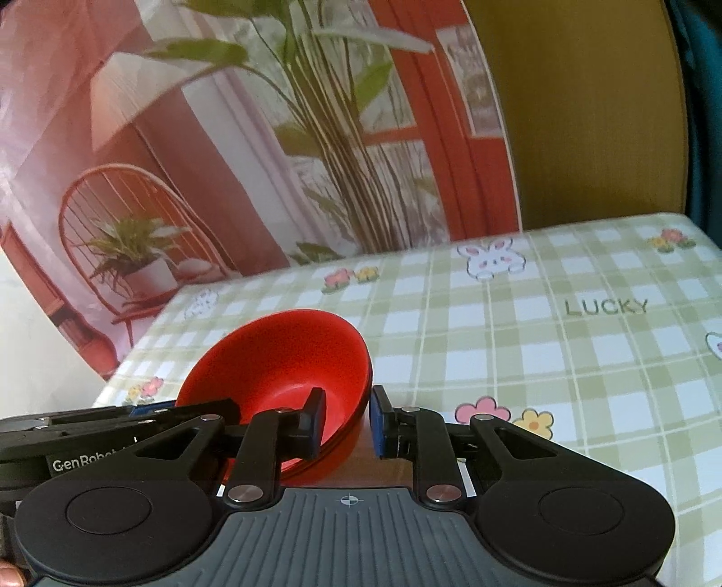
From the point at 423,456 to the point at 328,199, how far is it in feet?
1.540

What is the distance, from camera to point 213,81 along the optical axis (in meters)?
0.356

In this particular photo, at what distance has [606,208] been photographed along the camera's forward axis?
391 millimetres

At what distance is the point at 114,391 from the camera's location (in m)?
0.445

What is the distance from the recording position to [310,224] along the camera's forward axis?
528mm

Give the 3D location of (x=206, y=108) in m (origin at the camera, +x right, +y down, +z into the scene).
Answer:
(-0.216, -0.305, 0.388)

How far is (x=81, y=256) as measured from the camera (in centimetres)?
60.1

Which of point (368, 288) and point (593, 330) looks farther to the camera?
point (368, 288)

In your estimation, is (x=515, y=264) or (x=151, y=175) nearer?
(x=515, y=264)

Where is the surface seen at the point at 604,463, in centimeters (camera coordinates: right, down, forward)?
(16.6, 9.6, 16.0)

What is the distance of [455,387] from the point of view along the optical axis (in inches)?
10.25

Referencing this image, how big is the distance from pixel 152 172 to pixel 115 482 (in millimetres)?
589

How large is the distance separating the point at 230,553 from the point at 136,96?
594mm

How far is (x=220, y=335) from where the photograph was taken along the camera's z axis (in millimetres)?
452

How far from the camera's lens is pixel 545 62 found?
0.290 metres

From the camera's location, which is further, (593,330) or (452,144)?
(452,144)

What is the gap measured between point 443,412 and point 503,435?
17.7cm

